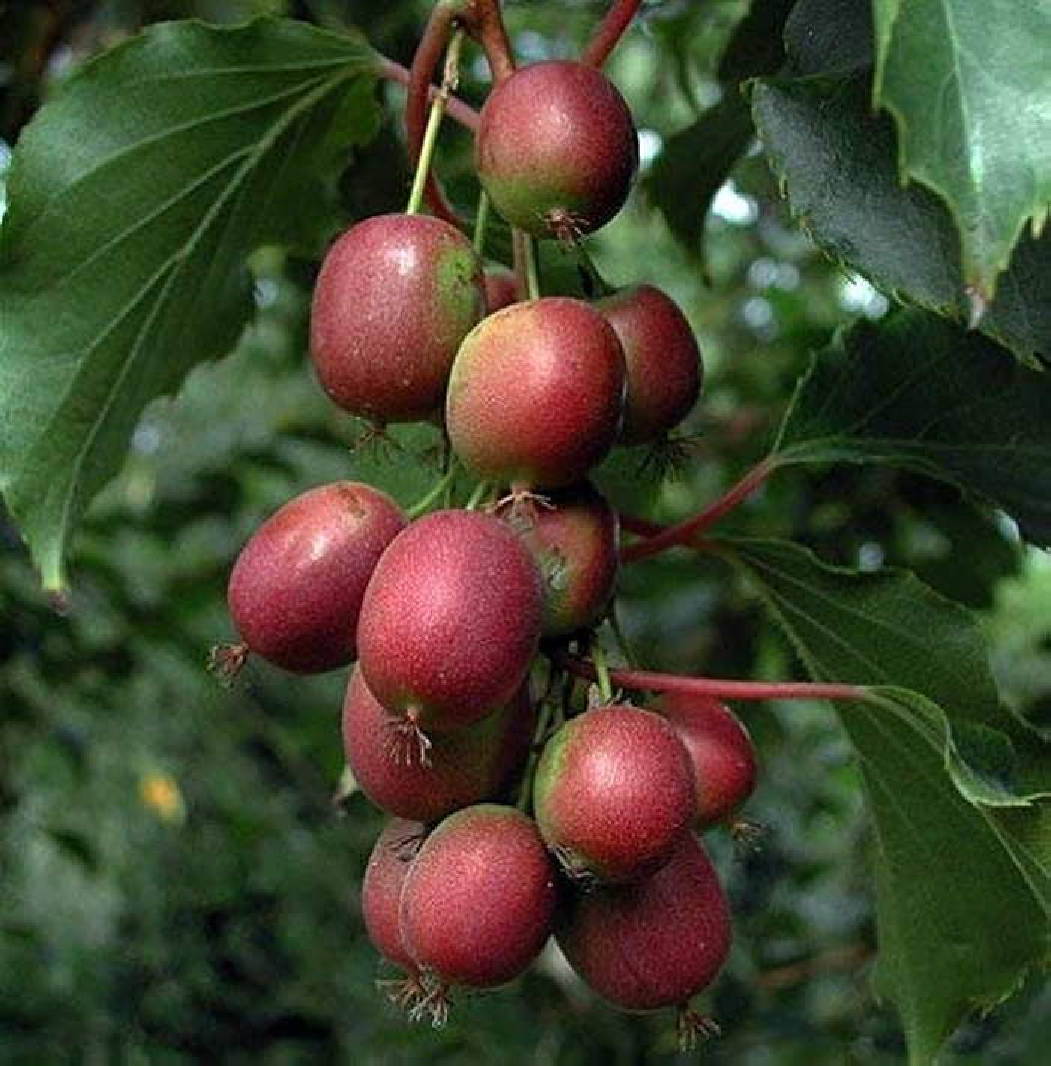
Q: How long is it, the green stalk at pixel x=436, y=123? A rough figure will do.
A: 1 in
Q: How far away does the green leaf at pixel x=886, y=210 sit from the point where this was shot? A rough figure will do.
A: 14 in
Q: Let me know the depth of the reddish-purple fruit at pixel x=451, y=619. A rough figure will do.
A: 13 in
